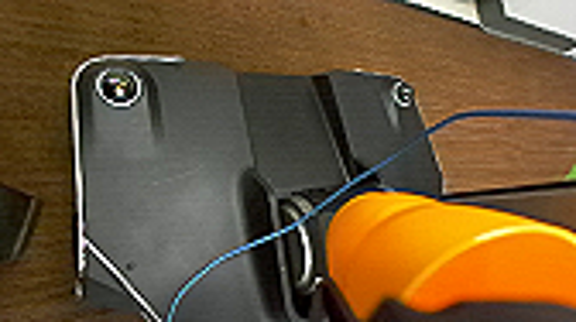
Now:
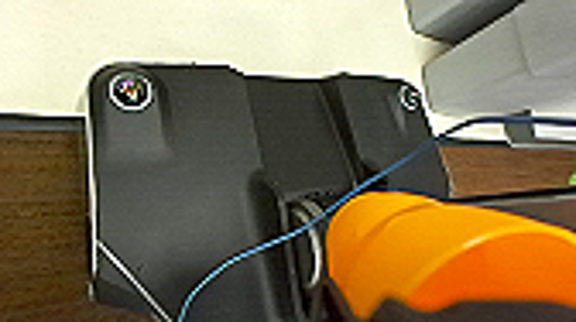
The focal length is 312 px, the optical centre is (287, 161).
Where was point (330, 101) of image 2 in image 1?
[323, 98]
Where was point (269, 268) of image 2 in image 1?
[259, 265]
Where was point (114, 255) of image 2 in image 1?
[101, 252]
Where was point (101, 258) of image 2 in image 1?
[87, 256]
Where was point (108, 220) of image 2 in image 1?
[94, 218]
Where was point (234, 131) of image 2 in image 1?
[225, 128]
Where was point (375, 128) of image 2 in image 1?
[368, 125]
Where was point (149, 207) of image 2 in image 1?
[137, 204]
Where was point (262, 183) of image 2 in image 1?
[252, 179]
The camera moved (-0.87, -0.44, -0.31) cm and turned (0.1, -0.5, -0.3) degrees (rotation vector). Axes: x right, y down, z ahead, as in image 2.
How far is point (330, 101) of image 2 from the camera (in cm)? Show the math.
Match in image 1: (323, 98)
Lens distortion: small
Corrected for the turn = (323, 98) rotated by (-0.1, 0.5, 0.3) degrees = (326, 99)
Parallax in x = 326 - 330 = -4 px, too small to triangulate
Depth ≈ 61.5 cm
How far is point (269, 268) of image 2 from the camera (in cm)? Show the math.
Match in image 1: (259, 265)
Lens distortion: small
Corrected for the turn = (259, 265) rotated by (-0.1, 0.5, 0.3) degrees = (261, 265)
Parallax in x = 261 - 269 = -8 px, too small to triangulate
Depth ≈ 41.0 cm
